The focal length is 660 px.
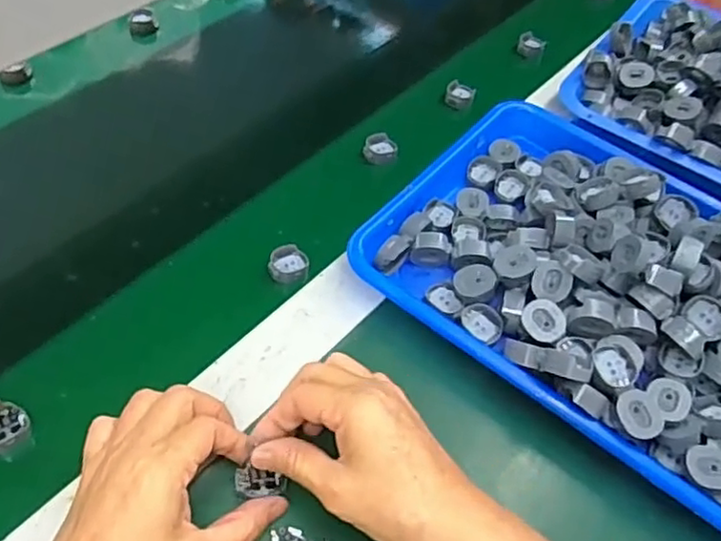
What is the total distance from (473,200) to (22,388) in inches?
13.50

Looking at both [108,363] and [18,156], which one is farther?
[18,156]

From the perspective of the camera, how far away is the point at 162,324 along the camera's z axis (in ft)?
1.521

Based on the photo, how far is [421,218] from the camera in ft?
1.590

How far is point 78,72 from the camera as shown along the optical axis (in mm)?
730

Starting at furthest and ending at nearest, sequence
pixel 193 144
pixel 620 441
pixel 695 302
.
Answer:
1. pixel 193 144
2. pixel 695 302
3. pixel 620 441

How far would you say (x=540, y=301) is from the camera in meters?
0.431

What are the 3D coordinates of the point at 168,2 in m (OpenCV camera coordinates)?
(-0.238, -0.331, 0.799)

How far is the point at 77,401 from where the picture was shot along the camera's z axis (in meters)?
0.423

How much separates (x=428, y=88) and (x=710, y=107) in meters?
0.248

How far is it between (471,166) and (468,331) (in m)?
0.161

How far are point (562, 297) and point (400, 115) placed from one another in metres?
0.256

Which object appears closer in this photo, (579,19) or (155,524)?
(155,524)

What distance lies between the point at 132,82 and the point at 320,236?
458 mm

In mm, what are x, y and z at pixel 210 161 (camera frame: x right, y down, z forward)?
(-227, -164, 982)

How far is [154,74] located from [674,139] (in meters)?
0.627

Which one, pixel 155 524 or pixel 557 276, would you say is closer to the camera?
pixel 155 524

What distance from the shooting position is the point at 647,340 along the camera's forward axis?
0.424 meters

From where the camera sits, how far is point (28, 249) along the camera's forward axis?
82.6 centimetres

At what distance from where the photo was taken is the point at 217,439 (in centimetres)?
36.1

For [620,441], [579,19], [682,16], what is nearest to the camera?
[620,441]

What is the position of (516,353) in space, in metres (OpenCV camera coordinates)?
(0.097, 0.052, 0.417)

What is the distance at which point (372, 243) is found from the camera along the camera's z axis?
1.527 feet
